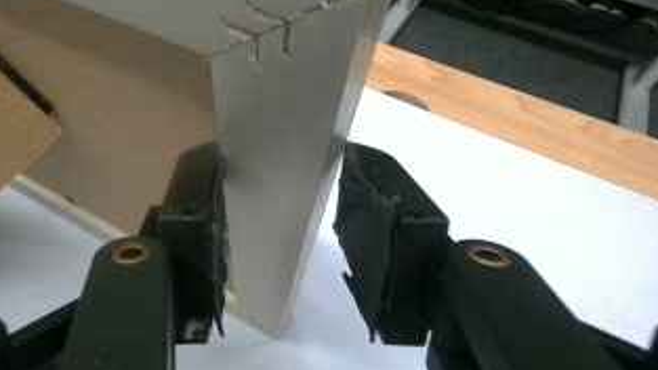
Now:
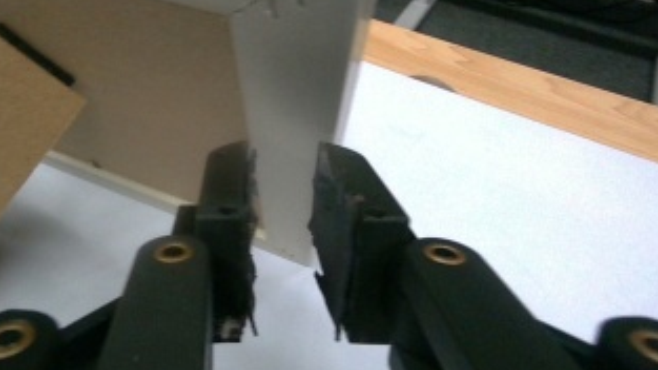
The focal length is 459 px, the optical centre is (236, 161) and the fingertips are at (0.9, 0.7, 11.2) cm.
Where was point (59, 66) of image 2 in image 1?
[39, 92]
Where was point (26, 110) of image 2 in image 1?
out of view
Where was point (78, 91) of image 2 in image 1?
[56, 120]
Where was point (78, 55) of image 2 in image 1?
[59, 83]
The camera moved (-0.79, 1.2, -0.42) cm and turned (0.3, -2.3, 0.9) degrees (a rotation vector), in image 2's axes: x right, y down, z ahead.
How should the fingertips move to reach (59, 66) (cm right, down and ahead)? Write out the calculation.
Same point in image 1: (39, 92)
Lens distortion: small
With the camera's turn undone = (39, 92) rotated by (-0.3, 2.3, -0.9) degrees = (60, 98)
Shift in y = 98 - 66 = 32 px
Pixels from centre = 98 - 161 = -63 px
Depth = (focal length × move down - pixels from centre × move ahead) / shift = (459 × 1.2 - (-63) × (-0.42)) / 32 = (550.8 - 26.46) / 32 = 524.34 / 32 = 16.4 cm
Right of the camera = (x - centre x) × depth / focal length = (59 - 236) × 16.4 / 459 = -6.3 cm
Down from the camera = (y - centre y) × depth / focal length = (66 - 161) × 16.4 / 459 = -3.4 cm
Offset = (right, down, depth) - fingertips = (-6.3, -3.4, 16.4) - (0.9, 0.7, 11.2) = (-7.2, -4.1, 5.2) cm
Would the fingertips close on that exact spot? no
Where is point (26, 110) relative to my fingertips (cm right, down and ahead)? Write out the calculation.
Same point in image 1: out of view, so can't triangulate
Estimated depth ≈ 15.5 cm
Right of the camera = (x - centre x) × depth / focal length = (26 - 236) × 15.5 / 459 = -7.1 cm
Down from the camera = (y - centre y) × depth / focal length = (110 - 161) × 15.5 / 459 = -1.7 cm
Offset = (right, down, depth) - fingertips = (-7.1, -1.7, 15.5) - (0.9, 0.7, 11.2) = (-8.0, -2.4, 4.3) cm
Would the fingertips close on that exact spot? no
